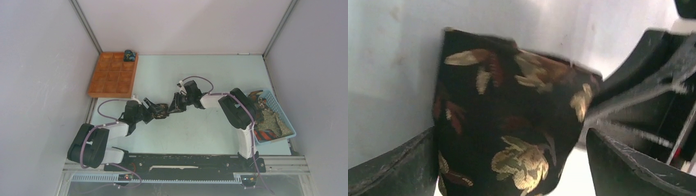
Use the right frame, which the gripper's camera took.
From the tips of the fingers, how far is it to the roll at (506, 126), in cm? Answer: 2.1
